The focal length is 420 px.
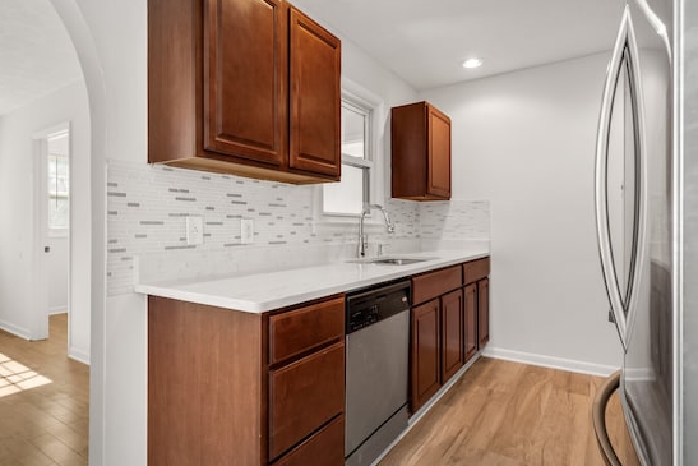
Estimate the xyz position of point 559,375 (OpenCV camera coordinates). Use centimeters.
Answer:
(158, 108, 326)

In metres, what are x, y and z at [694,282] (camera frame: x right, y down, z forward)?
(0.43, 0.06, 0.55)

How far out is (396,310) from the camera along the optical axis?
2.04 metres

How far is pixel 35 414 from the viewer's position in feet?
7.99

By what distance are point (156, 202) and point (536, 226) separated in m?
2.97

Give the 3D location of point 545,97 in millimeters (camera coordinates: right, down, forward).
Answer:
(1588, -1099, 3471)

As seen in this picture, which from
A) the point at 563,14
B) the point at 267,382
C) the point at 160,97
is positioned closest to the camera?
the point at 267,382

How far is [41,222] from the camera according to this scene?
409 cm

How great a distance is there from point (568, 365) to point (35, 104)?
538 centimetres

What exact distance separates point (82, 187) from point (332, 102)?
2.40 meters

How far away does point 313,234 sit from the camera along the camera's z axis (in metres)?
2.59

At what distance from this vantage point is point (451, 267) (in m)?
2.80

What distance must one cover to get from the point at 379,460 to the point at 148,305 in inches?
50.7

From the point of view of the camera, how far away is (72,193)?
3.36 metres

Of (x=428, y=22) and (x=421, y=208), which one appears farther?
(x=421, y=208)

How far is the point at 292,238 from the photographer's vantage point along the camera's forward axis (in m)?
2.42

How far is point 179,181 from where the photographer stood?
1.76 metres

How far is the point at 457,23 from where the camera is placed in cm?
276

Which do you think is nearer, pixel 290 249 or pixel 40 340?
pixel 290 249

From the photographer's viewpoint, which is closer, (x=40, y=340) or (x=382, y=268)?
(x=382, y=268)

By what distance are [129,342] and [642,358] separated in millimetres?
1579

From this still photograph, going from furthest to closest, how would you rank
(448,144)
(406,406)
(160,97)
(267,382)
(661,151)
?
(448,144) > (406,406) > (160,97) > (267,382) > (661,151)

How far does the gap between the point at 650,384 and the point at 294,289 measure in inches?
41.5
